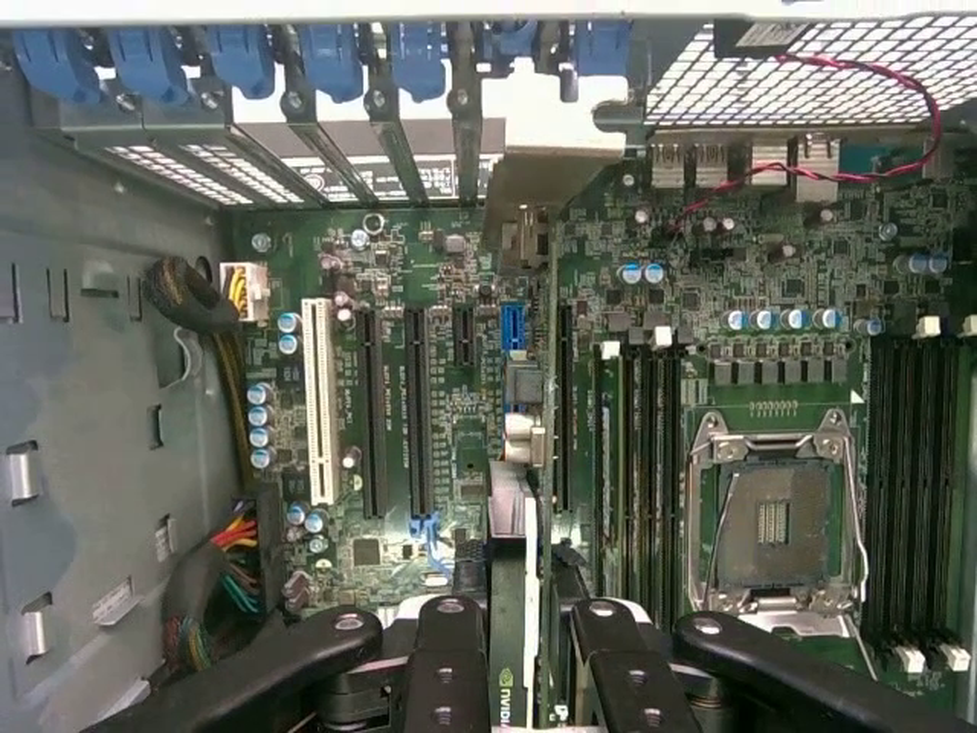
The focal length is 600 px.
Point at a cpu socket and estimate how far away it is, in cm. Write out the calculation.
Pixel: (774, 548)
Endpoints: (686, 524), (857, 522)
Size in the image = √((857 − 686)² + (524 − 522)²) = 171 px
True size ≈ 7.9 cm
Depth = focal length × true size / size in the image = 600 × 7.9 / 171 = 27.7 cm
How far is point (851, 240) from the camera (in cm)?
26.1
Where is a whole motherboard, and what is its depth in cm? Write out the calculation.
Pixel: (724, 390)
Endpoints: (251, 425), (966, 436)
Size in the image = √((966 − 251)² + (436 − 425)²) = 715 px
True size ≈ 31.8 cm
Depth = focal length × true size / size in the image = 600 × 31.8 / 715 = 26.7 cm
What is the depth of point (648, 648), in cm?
9.3
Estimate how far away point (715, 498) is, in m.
0.267
